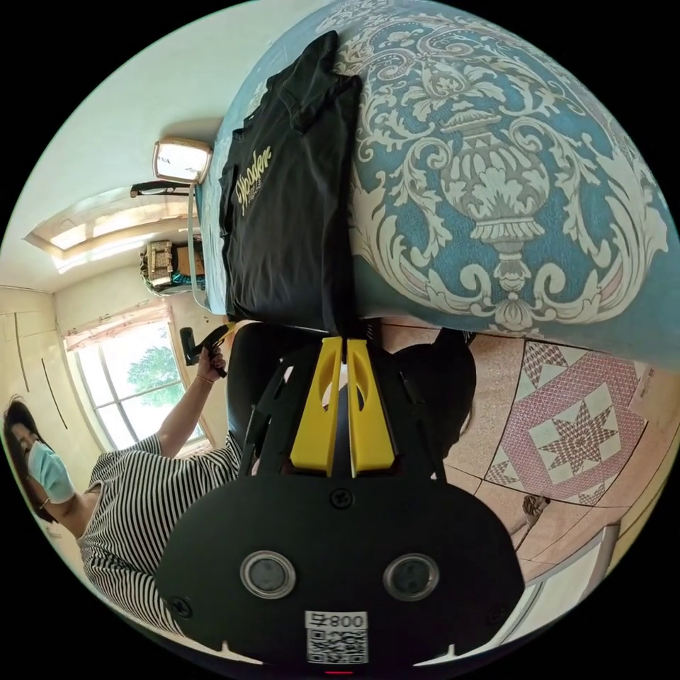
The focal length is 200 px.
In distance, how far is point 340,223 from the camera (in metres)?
0.136

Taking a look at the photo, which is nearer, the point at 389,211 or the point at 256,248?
the point at 389,211

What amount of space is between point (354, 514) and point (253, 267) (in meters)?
0.345

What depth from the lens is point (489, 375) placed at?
440mm

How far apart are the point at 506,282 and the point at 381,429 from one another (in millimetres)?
90

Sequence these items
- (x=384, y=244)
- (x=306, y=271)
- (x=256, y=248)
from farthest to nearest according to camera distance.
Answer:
(x=256, y=248), (x=306, y=271), (x=384, y=244)

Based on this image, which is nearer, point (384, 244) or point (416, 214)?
point (416, 214)

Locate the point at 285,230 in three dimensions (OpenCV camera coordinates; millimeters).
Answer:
(-65, -130, 200)

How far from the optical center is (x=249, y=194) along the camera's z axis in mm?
274

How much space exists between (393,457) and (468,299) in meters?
0.089

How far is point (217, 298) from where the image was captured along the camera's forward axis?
0.668 meters

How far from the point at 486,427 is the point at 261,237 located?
2.337 feet

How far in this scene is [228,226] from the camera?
38.0 centimetres

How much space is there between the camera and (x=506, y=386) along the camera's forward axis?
1.332ft

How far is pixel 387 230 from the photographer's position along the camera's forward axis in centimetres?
11.3

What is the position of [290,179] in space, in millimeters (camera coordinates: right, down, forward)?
(-60, -188, 175)

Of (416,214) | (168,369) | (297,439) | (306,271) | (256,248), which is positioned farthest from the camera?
(168,369)

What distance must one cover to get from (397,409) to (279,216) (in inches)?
9.67

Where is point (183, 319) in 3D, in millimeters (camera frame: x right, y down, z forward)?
(-1966, -306, 1978)

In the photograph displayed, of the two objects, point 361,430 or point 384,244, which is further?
point 384,244

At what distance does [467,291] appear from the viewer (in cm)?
9.3

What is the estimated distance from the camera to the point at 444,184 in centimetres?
7.8
